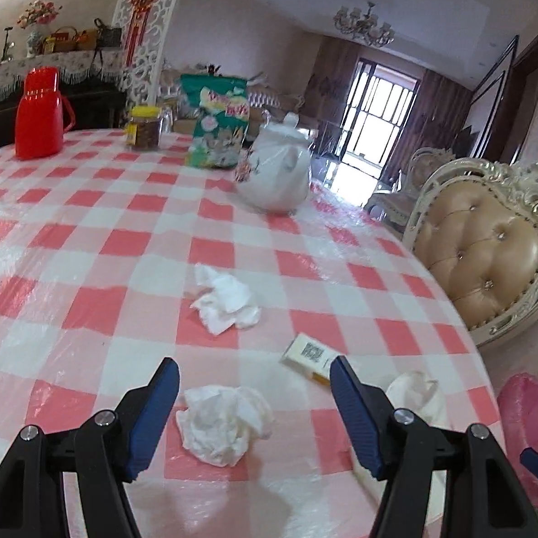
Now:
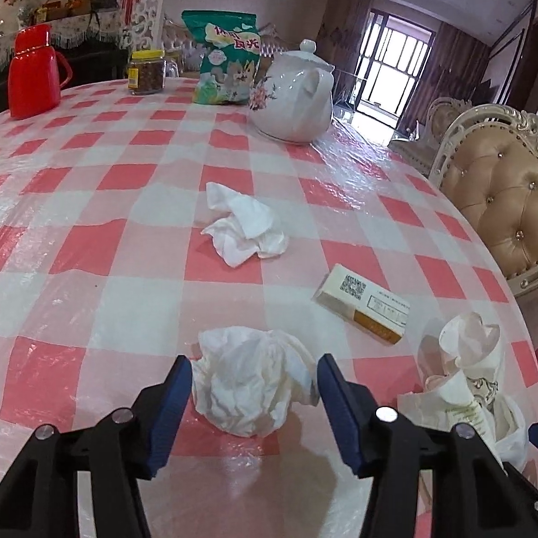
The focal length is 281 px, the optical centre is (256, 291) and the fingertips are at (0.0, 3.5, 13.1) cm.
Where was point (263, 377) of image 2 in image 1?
[226, 420]
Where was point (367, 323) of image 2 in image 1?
[323, 381]
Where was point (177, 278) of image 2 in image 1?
[170, 342]
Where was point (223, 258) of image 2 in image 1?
[207, 327]
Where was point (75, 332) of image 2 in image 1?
[87, 381]
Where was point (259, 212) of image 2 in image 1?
[238, 290]
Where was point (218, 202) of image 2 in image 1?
[204, 279]
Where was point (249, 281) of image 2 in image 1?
[228, 347]
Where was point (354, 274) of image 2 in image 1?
[314, 341]
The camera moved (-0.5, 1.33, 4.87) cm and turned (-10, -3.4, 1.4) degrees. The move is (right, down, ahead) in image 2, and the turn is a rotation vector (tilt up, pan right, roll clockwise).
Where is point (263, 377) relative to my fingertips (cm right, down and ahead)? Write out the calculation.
Same point in image 1: (226, 420)
Lens distortion: too large to triangulate
Depth ~ 11.2 cm
Right of the camera = (x - centre x) * depth / focal length = (263 - 256) * 11.2 / 281 = 0.3 cm
Down from the camera = (y - centre y) * depth / focal length = (377 - 291) * 11.2 / 281 = 3.4 cm
From the fingertips = (right, down, depth) - fingertips = (0.3, 3.4, 11.2) - (0.0, 3.5, 13.1) = (0.3, -0.1, -1.9) cm
Between the fingers? yes
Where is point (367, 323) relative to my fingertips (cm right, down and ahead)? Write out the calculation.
Same point in image 1: (323, 381)
Lens distortion: too large to triangulate
Depth ~ 18.4 cm
Right of the camera ~ 7.7 cm
Down from the camera ~ 2.2 cm
From the fingertips = (right, down, depth) - fingertips = (7.7, 2.2, 18.4) - (0.0, 3.5, 13.1) = (7.7, -1.3, 5.3) cm
Between the fingers? no
